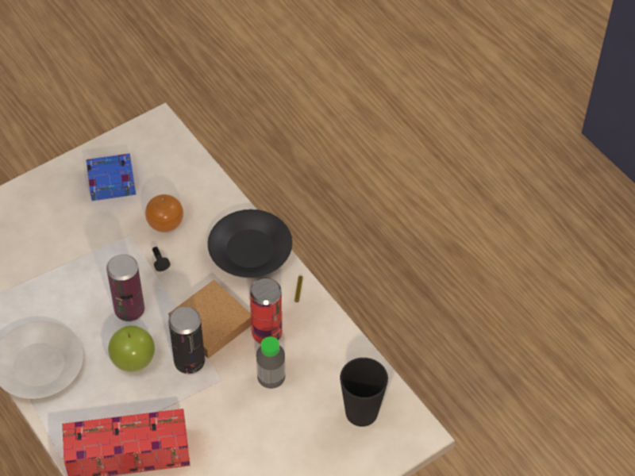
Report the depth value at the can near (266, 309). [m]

Roughly 2.37 metres.

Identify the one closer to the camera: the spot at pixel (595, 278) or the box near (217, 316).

The box near (217, 316), by the look of it.

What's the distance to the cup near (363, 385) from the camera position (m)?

Roughly 2.37 metres from the viewpoint.

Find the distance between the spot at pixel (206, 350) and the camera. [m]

Looks like 2.43 metres.

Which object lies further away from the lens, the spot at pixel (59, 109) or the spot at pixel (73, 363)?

The spot at pixel (59, 109) is deeper.

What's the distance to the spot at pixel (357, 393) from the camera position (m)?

I'd say 2.39 metres.

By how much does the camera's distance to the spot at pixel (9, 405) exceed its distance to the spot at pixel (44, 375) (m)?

0.70 metres behind.

